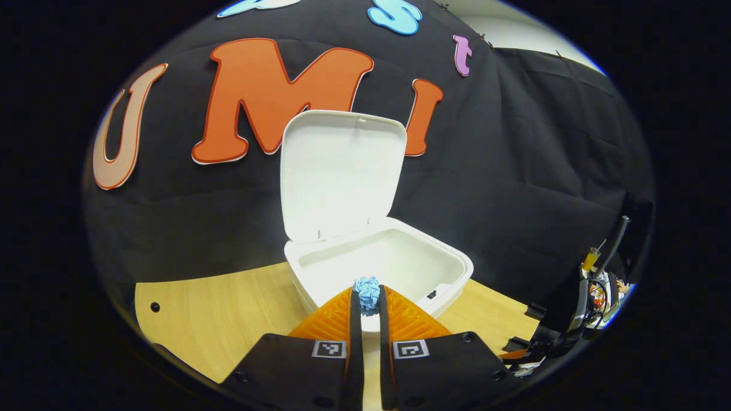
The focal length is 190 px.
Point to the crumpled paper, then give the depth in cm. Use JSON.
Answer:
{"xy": [367, 293], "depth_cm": 12.0}

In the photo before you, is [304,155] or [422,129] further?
[422,129]

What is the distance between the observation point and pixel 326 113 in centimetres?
19.3

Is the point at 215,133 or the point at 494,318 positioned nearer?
the point at 215,133

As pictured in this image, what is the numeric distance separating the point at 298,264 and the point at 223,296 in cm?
36.3

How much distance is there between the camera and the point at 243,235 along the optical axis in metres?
0.38

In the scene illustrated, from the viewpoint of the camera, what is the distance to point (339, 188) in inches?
10.21

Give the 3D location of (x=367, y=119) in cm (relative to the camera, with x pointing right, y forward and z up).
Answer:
(0.2, 22.8, 12.8)

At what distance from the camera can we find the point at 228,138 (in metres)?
0.27

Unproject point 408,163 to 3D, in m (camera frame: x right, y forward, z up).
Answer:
(0.133, 0.568, 0.147)

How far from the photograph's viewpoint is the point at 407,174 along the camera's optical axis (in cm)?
58.4

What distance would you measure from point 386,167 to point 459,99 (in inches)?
23.43

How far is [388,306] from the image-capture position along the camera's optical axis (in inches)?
4.05

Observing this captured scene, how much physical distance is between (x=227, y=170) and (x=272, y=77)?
0.22 m

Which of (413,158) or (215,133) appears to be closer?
(215,133)

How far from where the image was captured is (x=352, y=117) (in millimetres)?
216

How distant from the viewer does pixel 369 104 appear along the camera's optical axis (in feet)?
1.32

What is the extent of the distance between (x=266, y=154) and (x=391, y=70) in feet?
1.30

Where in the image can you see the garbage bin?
(377, 268)
